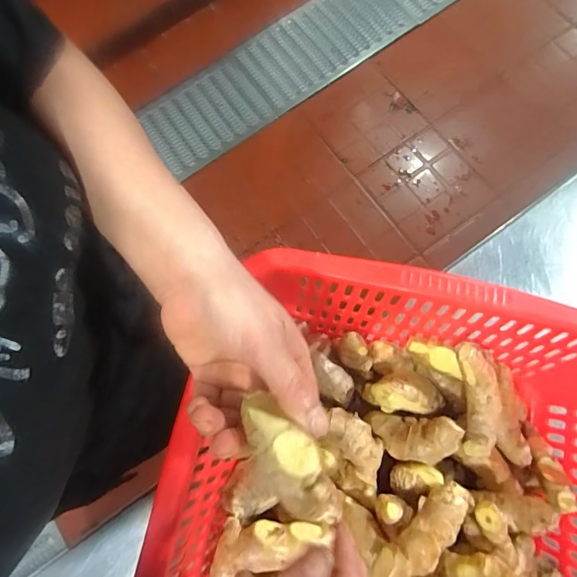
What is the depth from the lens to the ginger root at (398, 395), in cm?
37.5
